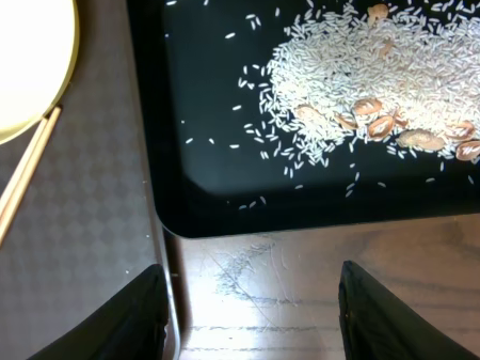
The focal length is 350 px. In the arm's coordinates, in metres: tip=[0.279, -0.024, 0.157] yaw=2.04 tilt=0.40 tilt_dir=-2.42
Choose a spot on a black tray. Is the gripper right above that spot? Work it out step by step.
Black tray: pixel (210, 178)
Spot straight below the gripper: (270, 203)
Gap right in the image ~ -0.045 m
Gap up in the image ~ 0.017 m
Image right, in the arm's axes = (cos(yaw), sin(yaw)) = (cos(2.04), sin(2.04)) = (-0.452, 0.892)
Image up, in the arm's axes = (-sin(yaw), cos(yaw)) = (-0.892, -0.452)
Move = gap right * image right + gap up * image up = -0.045 * (-0.452, 0.892) + 0.017 * (-0.892, -0.452) = (0.005, -0.048) m
New position = tip + move = (0.279, -0.024) + (0.005, -0.048) = (0.284, -0.072) m
Length of the move = sqrt(0.005**2 + (-0.048)**2) = 0.048 m
Lined up (within 0.02 m)? 0.048 >= 0.02, so no
